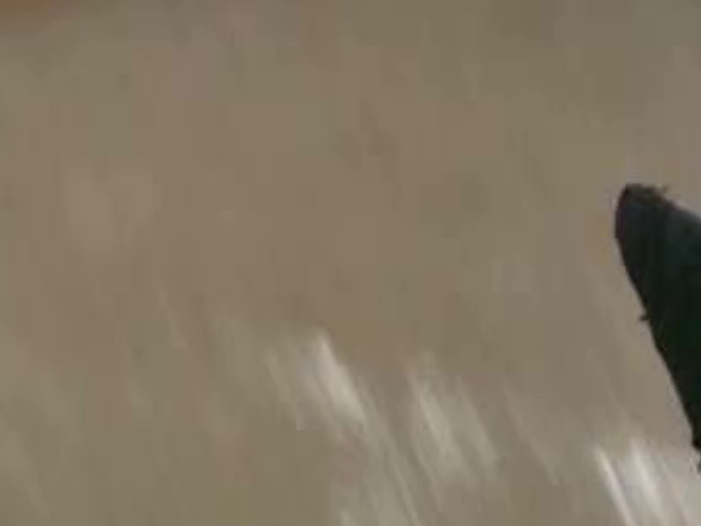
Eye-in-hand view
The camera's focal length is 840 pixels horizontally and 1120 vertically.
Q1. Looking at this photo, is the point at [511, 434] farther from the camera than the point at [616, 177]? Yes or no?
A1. no

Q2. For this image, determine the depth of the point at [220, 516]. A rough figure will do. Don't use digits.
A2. five hundred thirty-two millimetres

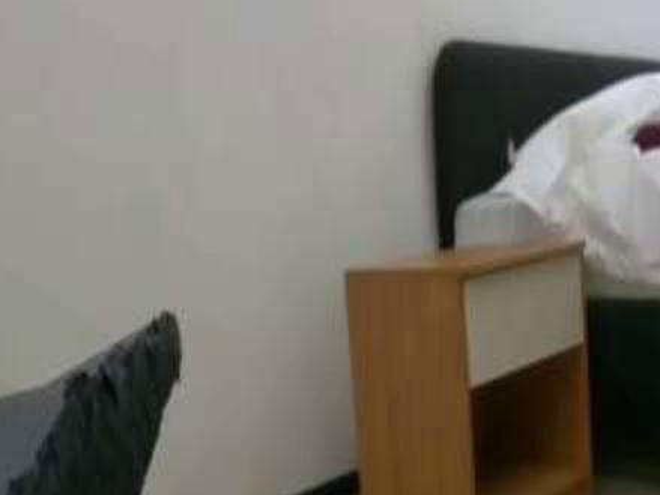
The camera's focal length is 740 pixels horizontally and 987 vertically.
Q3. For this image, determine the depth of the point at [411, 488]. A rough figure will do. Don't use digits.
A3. one thousand four hundred three millimetres

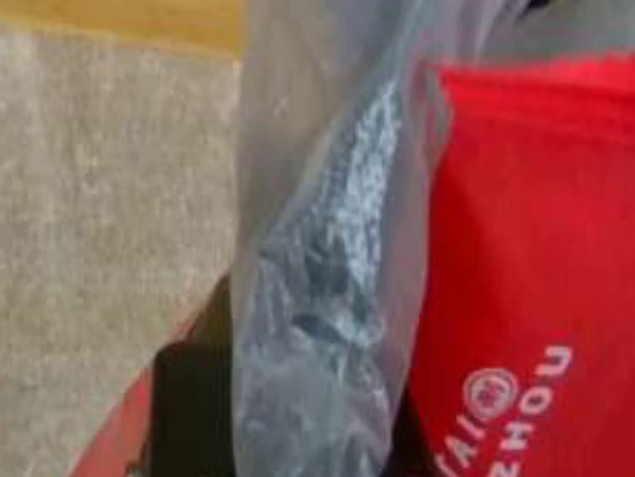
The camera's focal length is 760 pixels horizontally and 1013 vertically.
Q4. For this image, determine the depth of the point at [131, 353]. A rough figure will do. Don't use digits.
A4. five hundred seventy-five millimetres

